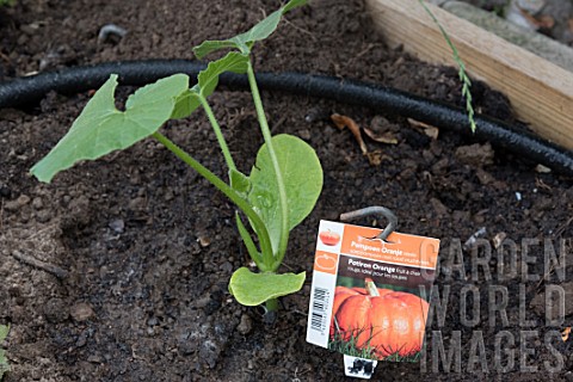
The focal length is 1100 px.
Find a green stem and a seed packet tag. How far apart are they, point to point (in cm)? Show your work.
Green stem: at (276, 168), depth ≈ 69.8 cm
Seed packet tag: at (370, 295), depth ≈ 68.9 cm
Offset in the image plane ≈ 9.9 cm
Depth offset = 69.8 − 68.9 = 0.9 cm
Distance = √(offset in the image plane² + depth offset²) = √(9.9² + 0.9²) = 9.9 cm
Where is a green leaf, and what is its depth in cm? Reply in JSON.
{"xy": [112, 123], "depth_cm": 61.2}
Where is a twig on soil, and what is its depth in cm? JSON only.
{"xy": [39, 264], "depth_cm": 75.0}
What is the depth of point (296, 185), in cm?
72.8
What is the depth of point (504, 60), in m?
0.87
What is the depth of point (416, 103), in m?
0.85
